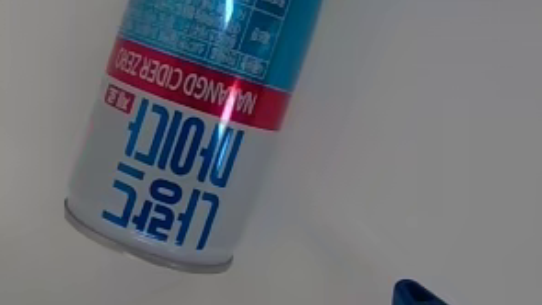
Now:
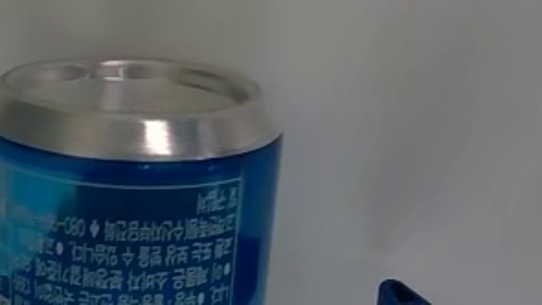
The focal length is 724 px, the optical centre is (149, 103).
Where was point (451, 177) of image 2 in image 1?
out of view
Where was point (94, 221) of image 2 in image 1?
out of view
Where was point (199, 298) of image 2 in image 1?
out of view
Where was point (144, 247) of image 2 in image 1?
out of view
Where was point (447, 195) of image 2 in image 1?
out of view
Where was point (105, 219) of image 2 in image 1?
out of view
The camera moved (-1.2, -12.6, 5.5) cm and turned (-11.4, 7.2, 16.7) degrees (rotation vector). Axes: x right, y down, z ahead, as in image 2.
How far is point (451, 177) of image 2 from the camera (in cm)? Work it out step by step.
Same point in image 1: out of view, so can't triangulate
Estimated depth ≈ 14.2 cm
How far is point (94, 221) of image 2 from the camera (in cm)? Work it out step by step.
Same point in image 1: out of view, so can't triangulate
Estimated depth ≈ 10.4 cm
